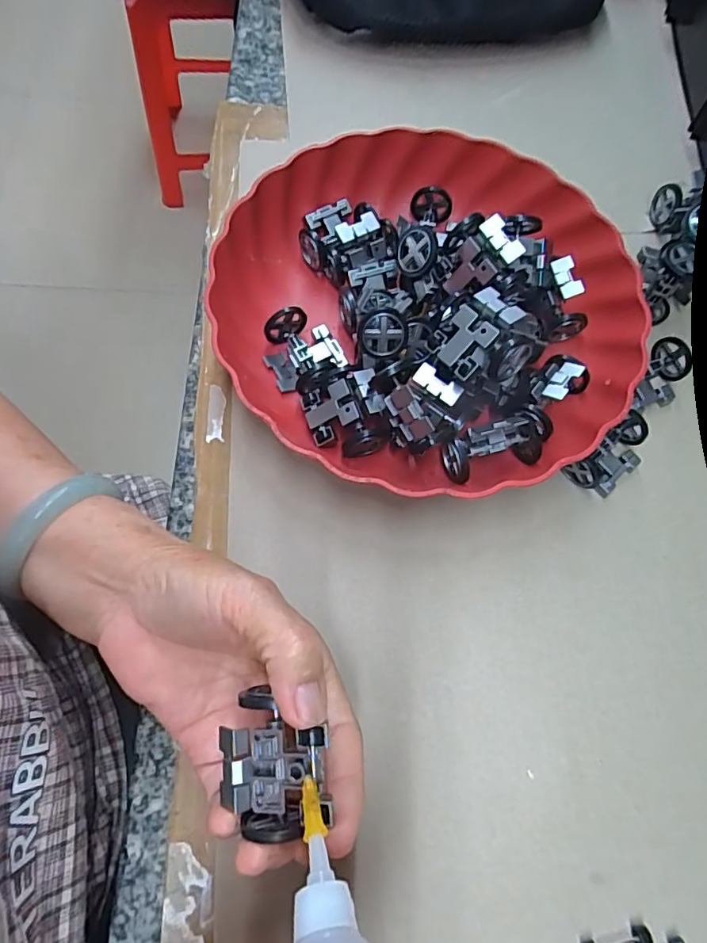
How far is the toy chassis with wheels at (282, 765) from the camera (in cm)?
19.3
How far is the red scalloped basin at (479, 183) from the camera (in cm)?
31.7
